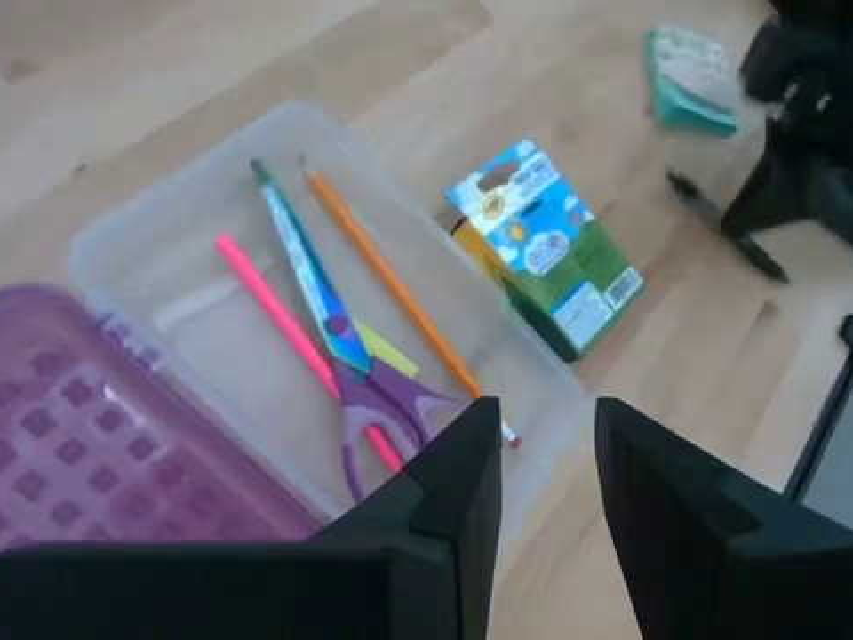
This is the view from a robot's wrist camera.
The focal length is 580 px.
The green-blue packet at (546, 240) doesn't move. Which way, right or left, does the pink pencil at (274, 312) need to travel in the image to reach it?
Answer: Right.
Across the image, toward the orange pencil at (384, 276), which way does the green-blue packet at (546, 240) need to go? Left or right?
Answer: Left.
Horizontal position check: is the purple-blue scissors at (391, 395) right or left of the purple studded case at (48, 452) in the image?
Answer: Right.
Moving the gripper 33 cm ahead, are its fingertips carried past the orange pencil at (384, 276)? Return a boolean.
Answer: True
To land on the pink pencil at (274, 312), should the purple studded case at (48, 452) move up or down on screen?
Answer: Up.
If the green-blue packet at (546, 240) is your reference, is the purple studded case at (48, 452) up or down in this image?
Answer: Down.
